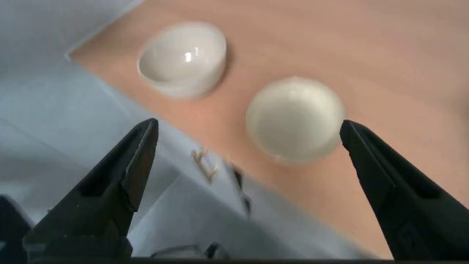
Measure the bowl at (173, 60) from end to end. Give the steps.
True size: about 14.9 cm
Opposite edges: (138, 60), (225, 60)
Size in the image = 225 - 138 = 87 px
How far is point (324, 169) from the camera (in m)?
0.326
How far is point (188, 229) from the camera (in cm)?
103.0
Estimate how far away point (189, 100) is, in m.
0.441
